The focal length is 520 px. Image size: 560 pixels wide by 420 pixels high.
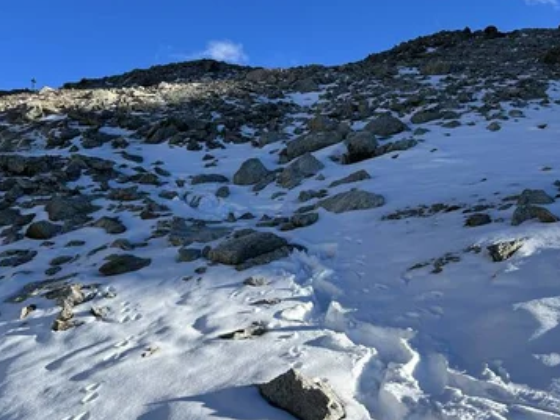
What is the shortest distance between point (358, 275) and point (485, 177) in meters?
4.02

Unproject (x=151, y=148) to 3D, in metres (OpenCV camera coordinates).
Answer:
(-3.75, -1.80, 15.11)

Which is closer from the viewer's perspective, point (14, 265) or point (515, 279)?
point (515, 279)

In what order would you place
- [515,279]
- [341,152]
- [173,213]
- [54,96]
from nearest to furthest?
[515,279], [173,213], [341,152], [54,96]

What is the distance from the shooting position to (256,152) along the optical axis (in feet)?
47.4

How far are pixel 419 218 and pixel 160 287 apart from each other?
3.93 metres

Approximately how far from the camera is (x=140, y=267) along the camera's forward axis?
7.57 m

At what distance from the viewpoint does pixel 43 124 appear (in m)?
17.1

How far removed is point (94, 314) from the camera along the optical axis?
6.14 m

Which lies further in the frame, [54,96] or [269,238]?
[54,96]

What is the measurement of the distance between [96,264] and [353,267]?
3880 mm

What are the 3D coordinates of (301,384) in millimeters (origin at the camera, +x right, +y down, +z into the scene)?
(160, 1307, 3897)

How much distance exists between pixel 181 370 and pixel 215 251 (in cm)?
290

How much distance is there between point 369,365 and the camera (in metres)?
4.49

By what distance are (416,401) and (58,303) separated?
4680 mm

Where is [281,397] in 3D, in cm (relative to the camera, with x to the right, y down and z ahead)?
(1, 142, 394)

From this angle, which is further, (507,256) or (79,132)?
(79,132)

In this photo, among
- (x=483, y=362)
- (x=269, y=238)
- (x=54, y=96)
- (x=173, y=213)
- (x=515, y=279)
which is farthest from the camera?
(x=54, y=96)

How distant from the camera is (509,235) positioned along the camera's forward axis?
630cm

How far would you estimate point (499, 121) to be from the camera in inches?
535

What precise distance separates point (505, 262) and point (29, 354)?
17.0ft

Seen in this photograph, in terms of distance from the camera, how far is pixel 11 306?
675 centimetres

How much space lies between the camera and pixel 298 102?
19.4 metres
